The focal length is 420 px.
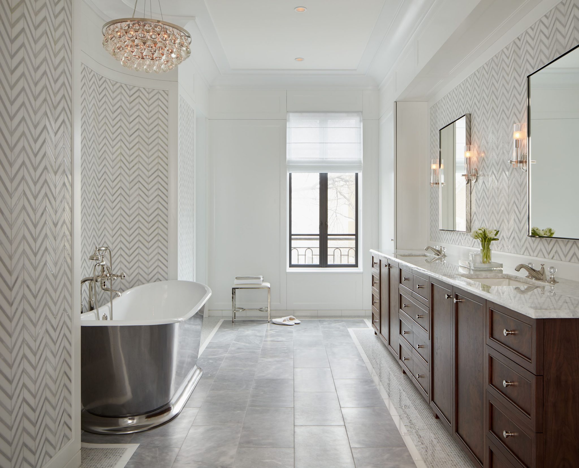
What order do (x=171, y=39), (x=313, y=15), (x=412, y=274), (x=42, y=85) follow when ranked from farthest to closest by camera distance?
1. (x=313, y=15)
2. (x=412, y=274)
3. (x=171, y=39)
4. (x=42, y=85)

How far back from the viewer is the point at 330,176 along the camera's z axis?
18.1 feet

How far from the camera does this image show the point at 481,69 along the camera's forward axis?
3.16 metres

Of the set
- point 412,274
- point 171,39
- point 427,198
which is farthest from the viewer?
point 427,198

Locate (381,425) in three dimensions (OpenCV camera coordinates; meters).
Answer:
(0.54, 1.12, 2.47)

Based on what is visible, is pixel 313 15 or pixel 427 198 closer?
pixel 313 15

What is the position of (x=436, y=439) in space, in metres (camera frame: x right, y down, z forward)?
(0.80, 1.11, 2.29)

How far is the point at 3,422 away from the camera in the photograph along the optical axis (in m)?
1.61

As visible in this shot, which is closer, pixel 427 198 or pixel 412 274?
pixel 412 274

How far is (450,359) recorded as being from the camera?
2.20 metres

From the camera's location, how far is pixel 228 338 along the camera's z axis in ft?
14.4

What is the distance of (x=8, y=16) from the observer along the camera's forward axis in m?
1.66

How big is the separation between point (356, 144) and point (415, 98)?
1.10 metres

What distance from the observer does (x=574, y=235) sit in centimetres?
207

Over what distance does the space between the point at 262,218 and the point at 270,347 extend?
1.82m

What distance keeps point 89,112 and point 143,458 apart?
2.65m

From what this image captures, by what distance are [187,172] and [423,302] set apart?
9.13ft

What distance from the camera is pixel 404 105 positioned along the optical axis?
4.51m

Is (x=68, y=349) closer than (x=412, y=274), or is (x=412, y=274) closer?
(x=68, y=349)

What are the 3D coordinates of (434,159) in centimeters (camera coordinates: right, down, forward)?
(146, -75, 424)

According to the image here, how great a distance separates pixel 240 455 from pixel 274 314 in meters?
3.25

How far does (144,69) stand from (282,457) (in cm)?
240

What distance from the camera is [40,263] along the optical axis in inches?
72.5
